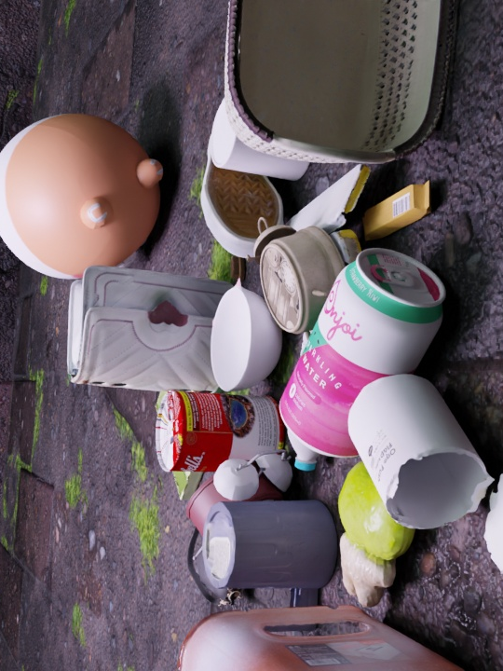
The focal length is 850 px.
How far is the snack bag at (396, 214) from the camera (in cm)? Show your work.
Edge pixels: (363, 228), (430, 193)
Real size across the line of sight ≈ 6.4 cm
Apparent size = √((430 − 363)² + (228 − 193)²) = 76 px
Distance from the camera = focal length × real size ÷ apparent size = 850 × 6.4 ÷ 76 = 71.6 cm
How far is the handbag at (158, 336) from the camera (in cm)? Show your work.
Edge pixels: (71, 286), (230, 286)
Real size across the line of sight ≈ 19.4 cm
Apparent size = 230 − 71 = 159 px
Distance from the camera = focal length × real size ÷ apparent size = 850 × 19.4 ÷ 159 = 103.7 cm
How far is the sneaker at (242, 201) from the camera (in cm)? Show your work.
Edge pixels: (210, 156), (249, 258)
Real size across the line of sight ≈ 12.3 cm
Apparent size = √((249 − 210)² + (258 − 156)²) = 109 px
Distance from the camera = focal length × real size ÷ apparent size = 850 × 12.3 ÷ 109 = 95.9 cm
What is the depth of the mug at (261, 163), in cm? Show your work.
Edge pixels: (216, 111), (302, 177)
Real size across the line of sight ≈ 11.7 cm
Apparent size = √((302 − 216)² + (177 − 111)²) = 108 px
Distance from the camera = focal length × real size ÷ apparent size = 850 × 11.7 ÷ 108 = 92.1 cm
